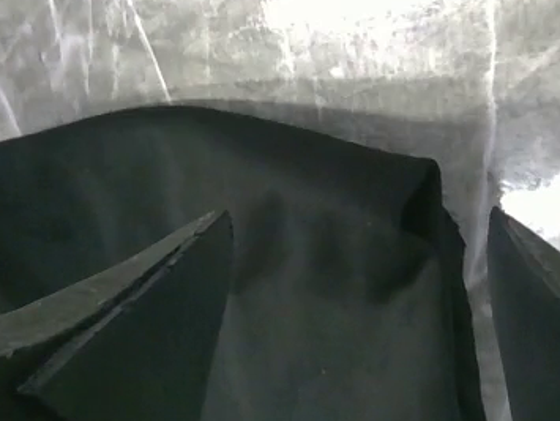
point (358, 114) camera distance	213 millimetres.
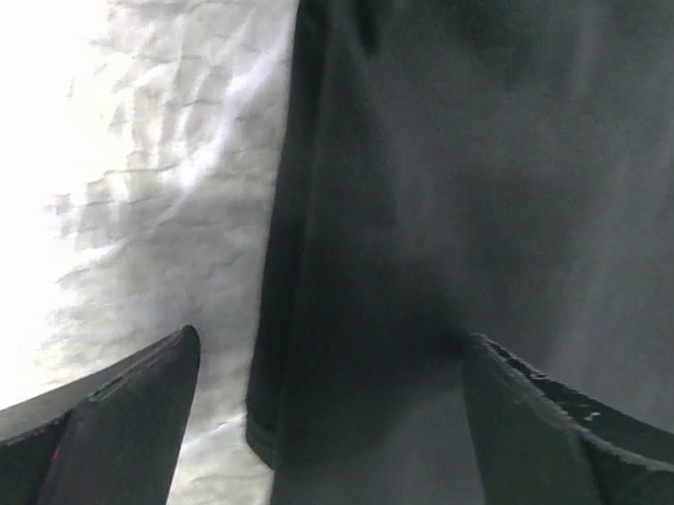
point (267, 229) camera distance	147 millimetres.
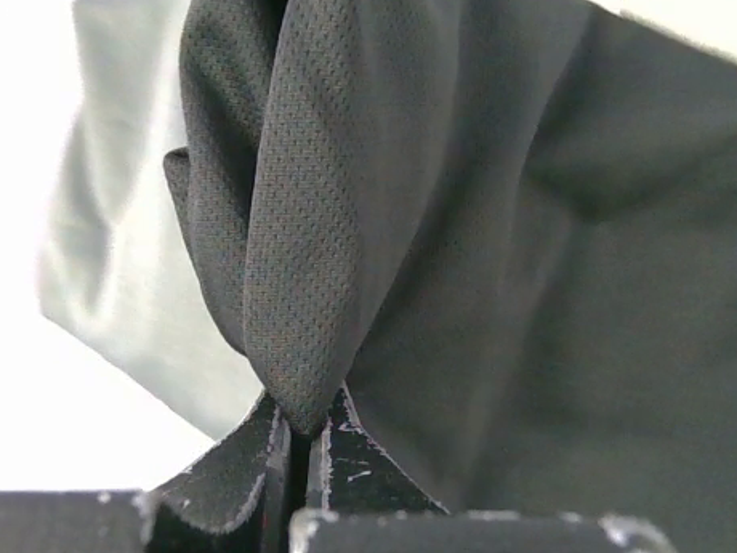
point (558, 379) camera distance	235 millimetres.
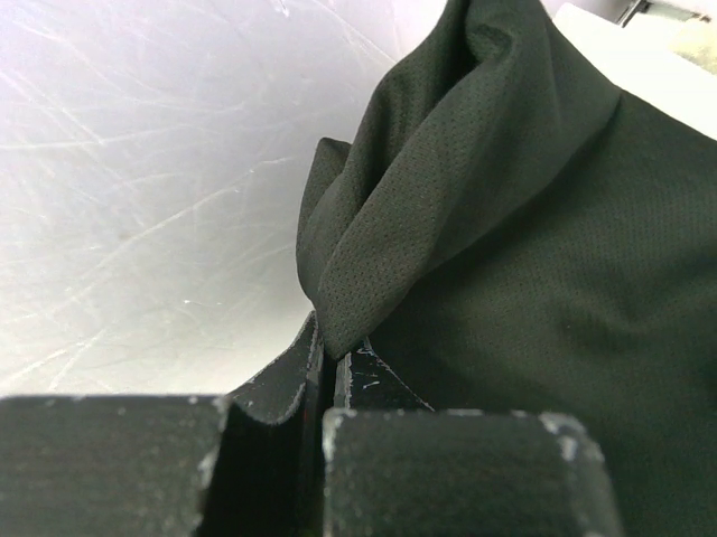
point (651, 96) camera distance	210 millimetres.
